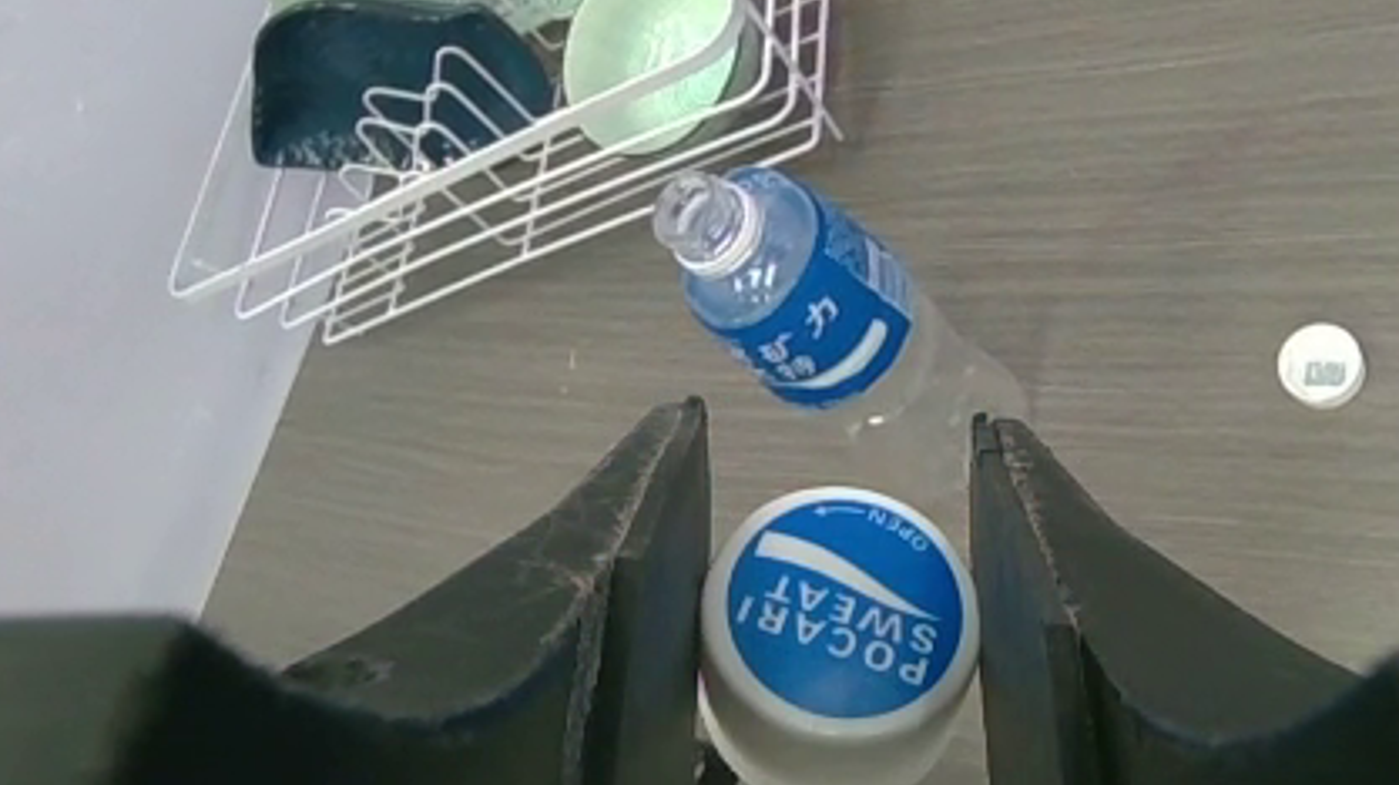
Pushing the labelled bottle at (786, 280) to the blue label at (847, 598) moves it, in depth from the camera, closer
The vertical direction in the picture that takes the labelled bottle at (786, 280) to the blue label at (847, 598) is down.
